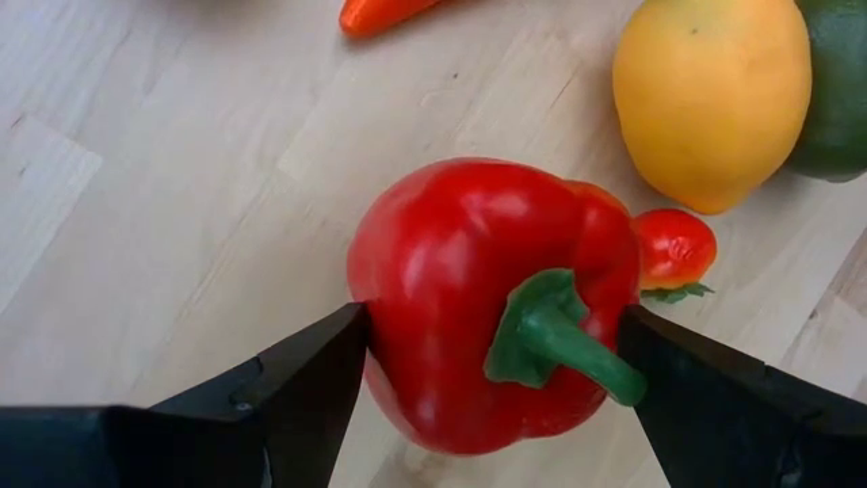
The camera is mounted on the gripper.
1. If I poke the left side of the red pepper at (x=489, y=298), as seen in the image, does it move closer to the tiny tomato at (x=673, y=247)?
yes
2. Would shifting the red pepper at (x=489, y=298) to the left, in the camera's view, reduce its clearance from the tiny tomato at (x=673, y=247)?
no
